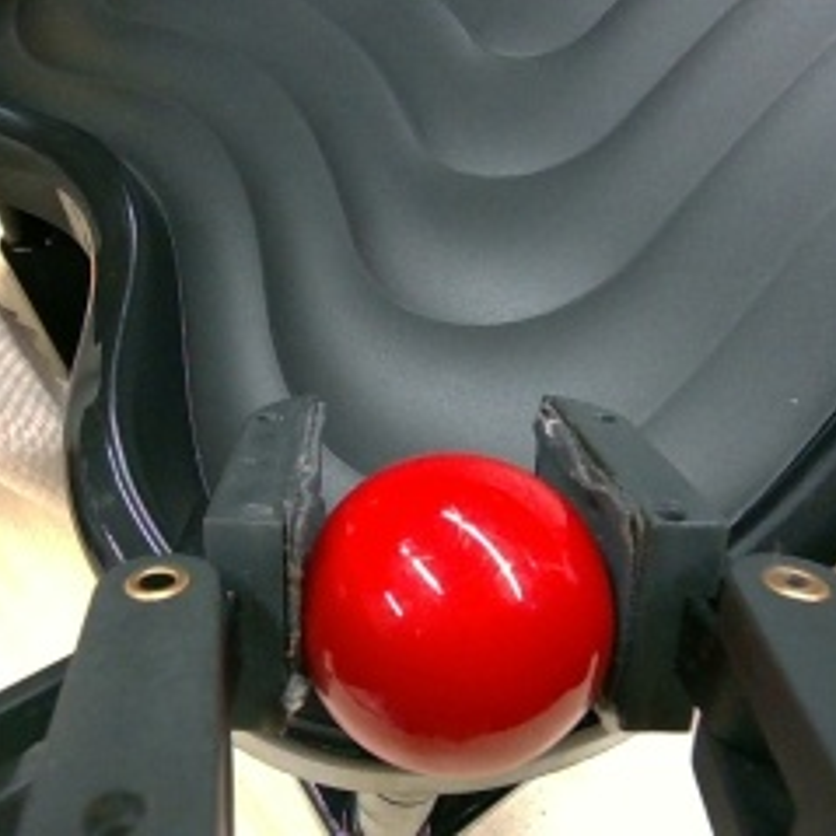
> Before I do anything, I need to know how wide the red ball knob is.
31 millimeters.
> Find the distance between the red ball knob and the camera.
71 millimeters.
